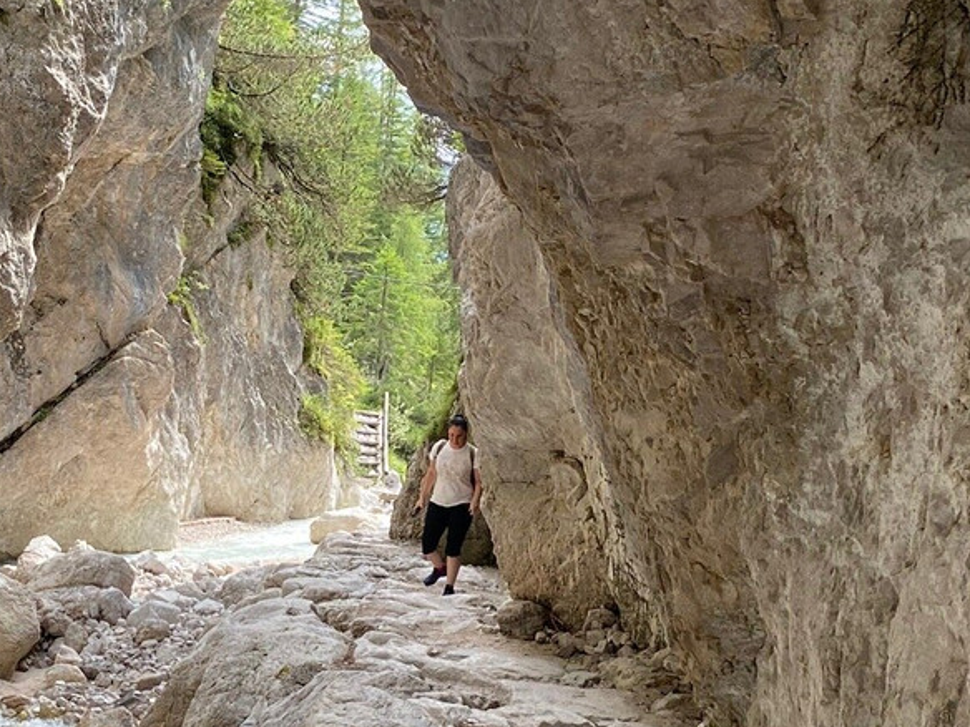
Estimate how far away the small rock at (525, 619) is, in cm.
787.5
